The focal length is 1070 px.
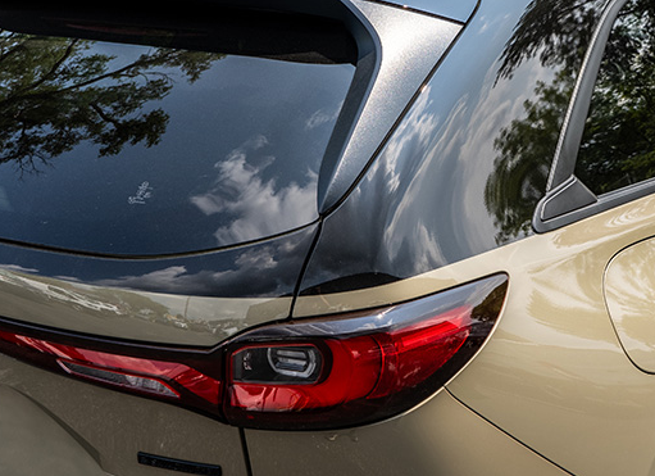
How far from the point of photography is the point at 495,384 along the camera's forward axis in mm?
1626

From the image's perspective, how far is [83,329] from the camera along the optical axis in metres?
1.70

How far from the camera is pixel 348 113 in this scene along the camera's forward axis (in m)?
1.68

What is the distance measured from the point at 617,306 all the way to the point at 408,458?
1.55 ft

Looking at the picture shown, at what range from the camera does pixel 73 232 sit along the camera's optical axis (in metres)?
1.76

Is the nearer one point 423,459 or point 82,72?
point 423,459

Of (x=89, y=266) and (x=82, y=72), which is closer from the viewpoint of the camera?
(x=89, y=266)

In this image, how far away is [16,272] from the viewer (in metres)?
1.77

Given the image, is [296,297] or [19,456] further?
[19,456]

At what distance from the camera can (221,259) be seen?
1.62 meters

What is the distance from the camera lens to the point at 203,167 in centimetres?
173

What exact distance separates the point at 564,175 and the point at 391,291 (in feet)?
1.47

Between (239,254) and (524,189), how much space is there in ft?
1.62

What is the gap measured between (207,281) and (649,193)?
875mm

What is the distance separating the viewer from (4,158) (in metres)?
1.93

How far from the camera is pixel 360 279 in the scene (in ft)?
5.17

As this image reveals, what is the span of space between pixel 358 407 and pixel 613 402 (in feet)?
1.54

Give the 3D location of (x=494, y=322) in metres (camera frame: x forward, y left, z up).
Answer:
(1.63, -0.26, -0.13)

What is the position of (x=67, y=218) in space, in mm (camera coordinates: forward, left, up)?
(1778, 418, 33)

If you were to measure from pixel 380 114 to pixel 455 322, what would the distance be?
344mm

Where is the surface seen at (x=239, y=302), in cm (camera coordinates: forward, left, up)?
(159, 13, -9)
